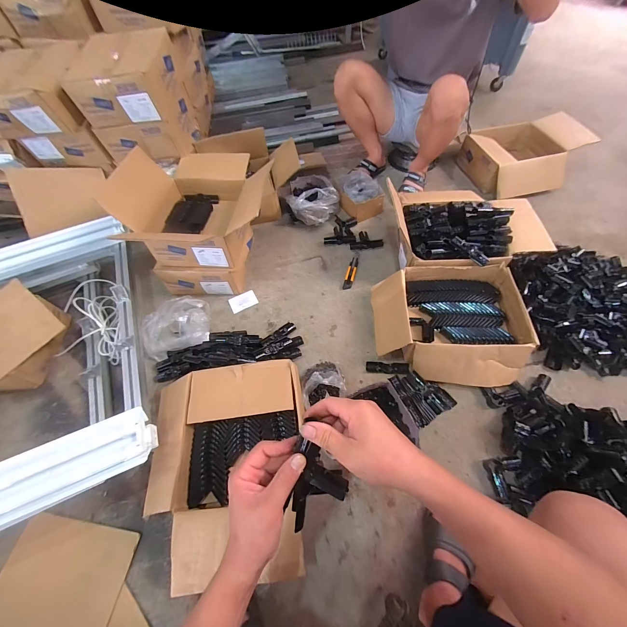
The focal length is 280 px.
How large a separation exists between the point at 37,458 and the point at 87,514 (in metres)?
0.220

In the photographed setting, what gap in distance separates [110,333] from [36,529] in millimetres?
541

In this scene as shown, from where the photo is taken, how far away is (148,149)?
1.062 metres

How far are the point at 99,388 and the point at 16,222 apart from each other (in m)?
1.087

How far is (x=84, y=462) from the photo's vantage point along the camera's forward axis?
634 millimetres

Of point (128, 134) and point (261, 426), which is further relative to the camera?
point (128, 134)

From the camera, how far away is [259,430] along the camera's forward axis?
0.732 m

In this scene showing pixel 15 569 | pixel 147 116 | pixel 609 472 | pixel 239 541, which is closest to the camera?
pixel 239 541

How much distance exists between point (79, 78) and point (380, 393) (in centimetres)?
132.4

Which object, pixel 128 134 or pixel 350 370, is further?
pixel 128 134

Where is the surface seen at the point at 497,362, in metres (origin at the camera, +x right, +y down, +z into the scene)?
(0.492, 0.131, 0.753)

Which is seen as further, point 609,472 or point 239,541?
point 609,472

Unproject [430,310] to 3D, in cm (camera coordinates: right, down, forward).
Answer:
(36.3, -1.0, 87.2)

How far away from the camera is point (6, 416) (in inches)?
34.54

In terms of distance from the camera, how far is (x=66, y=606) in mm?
694

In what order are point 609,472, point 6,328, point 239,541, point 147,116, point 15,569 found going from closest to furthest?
point 239,541 < point 609,472 < point 15,569 < point 6,328 < point 147,116

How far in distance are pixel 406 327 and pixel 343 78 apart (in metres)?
1.036

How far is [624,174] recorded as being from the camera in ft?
4.122

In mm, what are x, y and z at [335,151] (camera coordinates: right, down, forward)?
(127, -919, 1594)

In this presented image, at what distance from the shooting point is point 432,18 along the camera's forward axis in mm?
1020

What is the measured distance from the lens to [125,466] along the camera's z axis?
600mm

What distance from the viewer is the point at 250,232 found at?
107.3 centimetres

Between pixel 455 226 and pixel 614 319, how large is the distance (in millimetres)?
521
